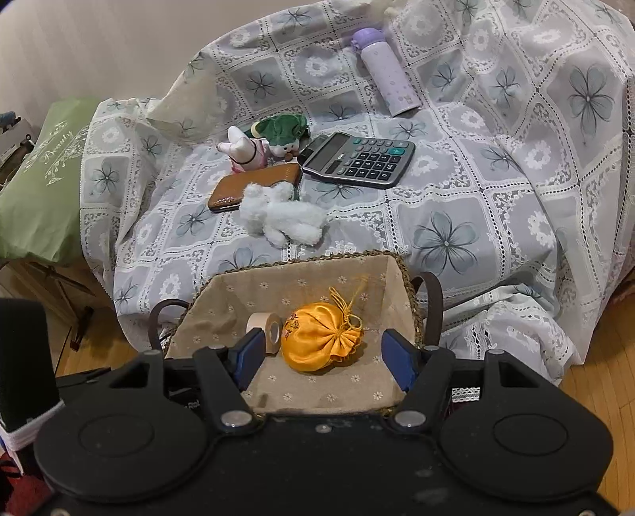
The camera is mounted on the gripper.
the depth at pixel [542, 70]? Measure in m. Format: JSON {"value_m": 0.226}
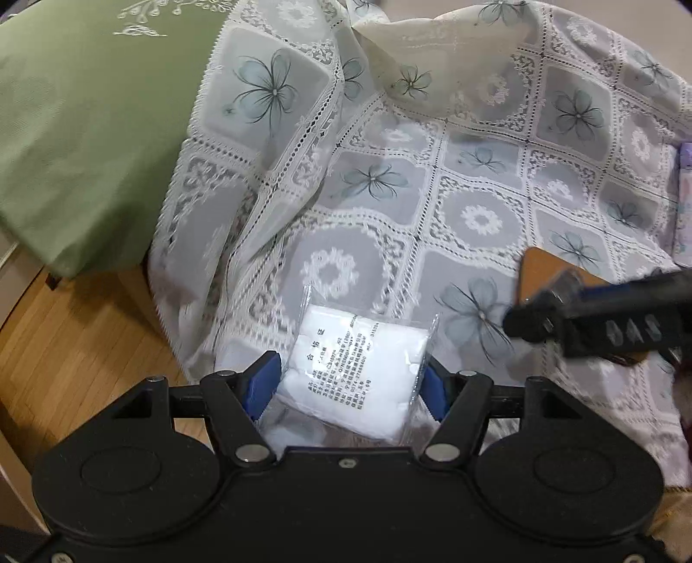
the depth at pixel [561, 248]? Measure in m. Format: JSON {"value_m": 0.298}
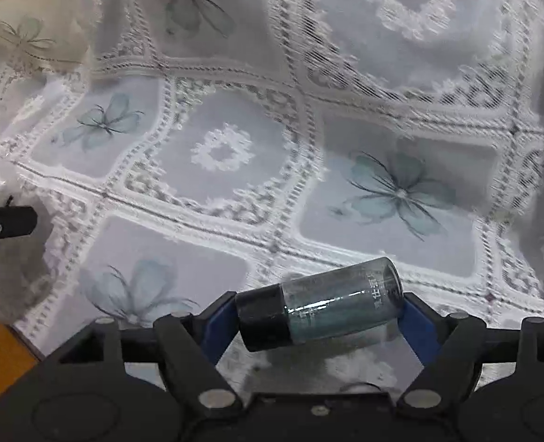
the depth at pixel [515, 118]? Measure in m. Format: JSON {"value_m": 0.147}
